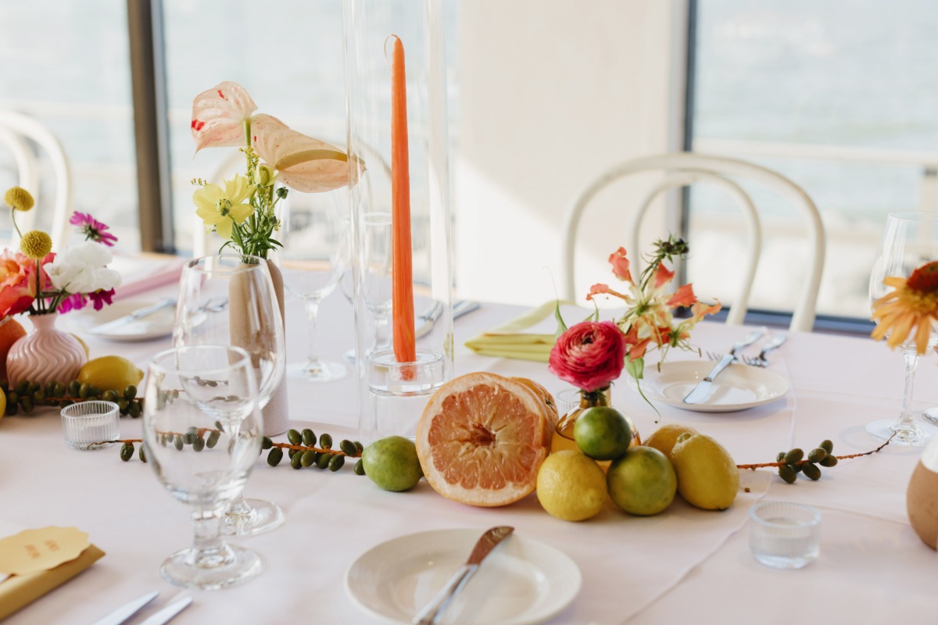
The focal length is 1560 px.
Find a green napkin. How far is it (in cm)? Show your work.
Pixel: (517, 337)
Opposite edges: (473, 351), (563, 303)
Span in pixels = √((563 − 473)² + (351 − 303)²) = 102 px
Actual span ≈ 11.1 cm
Distance from the camera = focal length × actual span ÷ span in pixels = 1560 × 11.1 ÷ 102 = 169.8 cm
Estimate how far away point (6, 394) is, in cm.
149.1
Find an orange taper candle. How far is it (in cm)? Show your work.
Pixel: (399, 212)
Opposite edges: (394, 36), (402, 362)
Span in pixels = √((402 − 394)² + (362 − 36)²) = 326 px
Actual span ≈ 28.3 cm
Distance from the camera = focal length × actual span ÷ span in pixels = 1560 × 28.3 ÷ 326 = 135.4 cm
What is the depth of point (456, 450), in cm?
128.2
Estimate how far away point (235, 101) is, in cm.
139.3
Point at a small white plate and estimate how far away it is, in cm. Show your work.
Pixel: (724, 387)
Opposite edges: (628, 381), (789, 387)
Span in pixels = √((789 − 628)² + (387 − 381)²) = 161 px
Actual span ≈ 16.1 cm
Distance from the camera = focal length × actual span ÷ span in pixels = 1560 × 16.1 ÷ 161 = 156.0 cm
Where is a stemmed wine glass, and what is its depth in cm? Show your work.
Pixel: (245, 326)
Opposite edges: (223, 256), (263, 531)
Span in pixels = √((263 − 223)² + (531 − 256)²) = 278 px
Actual span ≈ 22.4 cm
Distance from the camera = focal length × actual span ÷ span in pixels = 1560 × 22.4 ÷ 278 = 125.7 cm
